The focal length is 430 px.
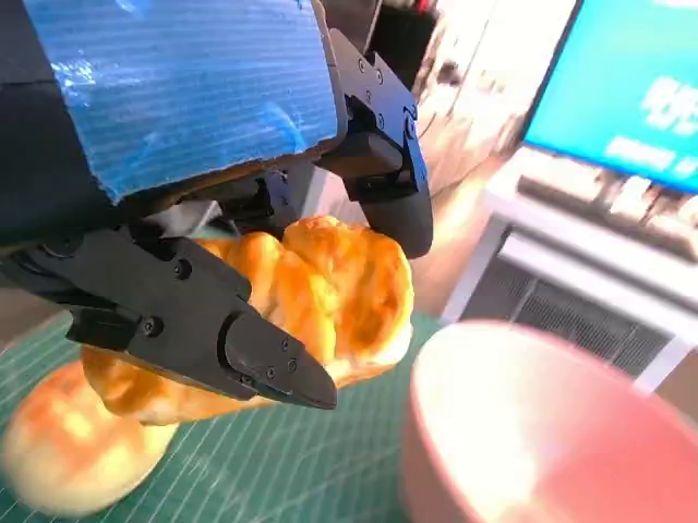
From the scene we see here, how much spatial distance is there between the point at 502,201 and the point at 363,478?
0.82m

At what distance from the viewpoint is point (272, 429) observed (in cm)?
23.6

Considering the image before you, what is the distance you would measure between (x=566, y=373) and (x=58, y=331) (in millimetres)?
312

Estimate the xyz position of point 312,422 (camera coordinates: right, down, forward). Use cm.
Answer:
(-2.0, 9.2, 24.8)

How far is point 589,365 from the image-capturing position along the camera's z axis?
0.898ft

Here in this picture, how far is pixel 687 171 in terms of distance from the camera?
0.87 meters

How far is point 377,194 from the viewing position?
0.14m

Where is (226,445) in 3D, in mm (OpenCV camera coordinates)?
(-63, 94, 220)

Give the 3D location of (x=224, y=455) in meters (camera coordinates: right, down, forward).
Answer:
(-0.063, 0.097, 0.215)

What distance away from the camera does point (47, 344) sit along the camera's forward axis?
234mm

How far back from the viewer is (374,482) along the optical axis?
228 mm

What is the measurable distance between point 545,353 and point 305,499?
17.6 cm

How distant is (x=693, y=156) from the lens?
855 millimetres

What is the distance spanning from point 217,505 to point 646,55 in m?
1.01

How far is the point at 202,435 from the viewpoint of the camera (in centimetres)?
22.1

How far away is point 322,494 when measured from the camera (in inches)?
8.42
